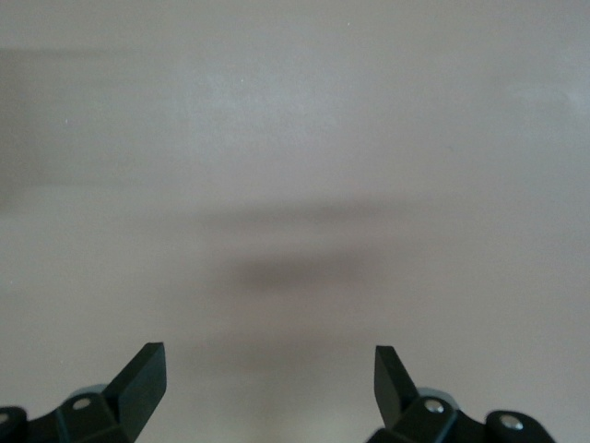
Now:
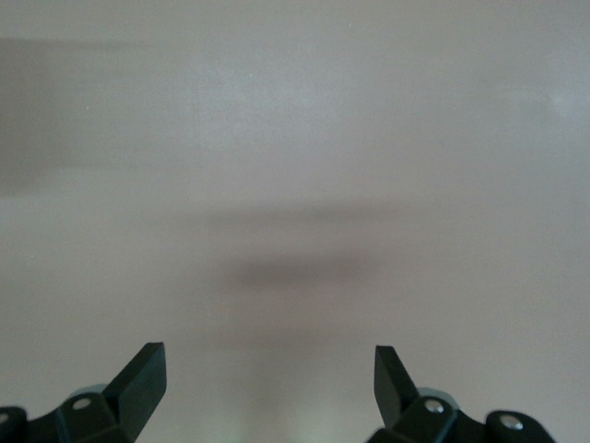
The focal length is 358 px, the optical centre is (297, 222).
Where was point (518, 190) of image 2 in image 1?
[534, 196]
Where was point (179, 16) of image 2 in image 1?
[162, 19]
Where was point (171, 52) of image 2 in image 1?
[155, 58]
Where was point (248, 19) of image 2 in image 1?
[237, 21]
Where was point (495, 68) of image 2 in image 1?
[506, 65]
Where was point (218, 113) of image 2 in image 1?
[208, 123]
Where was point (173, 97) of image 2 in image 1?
[159, 107]
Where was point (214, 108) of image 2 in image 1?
[203, 117]
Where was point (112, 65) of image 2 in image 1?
[91, 75]
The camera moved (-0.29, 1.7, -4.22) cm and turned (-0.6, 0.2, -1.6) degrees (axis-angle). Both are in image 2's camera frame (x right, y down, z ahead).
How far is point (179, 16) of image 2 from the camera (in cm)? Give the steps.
Same point in image 1: (162, 19)
Lens distortion: small
With the camera's turn undone = (162, 19) rotated by (0.6, -0.2, 1.6) degrees = (166, 10)
Shift in x = 166 - 179 = -13 px
Pixels from centre = 166 - 297 = -131 px
Depth = (focal length · move right - pixels from centre · move ahead) / shift = (358 · (-0.29) - (-131) · (-4.22)) / (-13) = (-103.82 - 552.82) / (-13) = -656.64 / (-13) = 50.5 cm
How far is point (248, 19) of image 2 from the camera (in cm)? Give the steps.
Same point in image 1: (237, 21)
Lens distortion: small
With the camera's turn undone = (237, 21) rotated by (0.6, -0.2, 1.6) degrees = (241, 14)
Shift in x = 241 - 248 = -7 px, too small to triangulate
Depth ≈ 50.5 cm
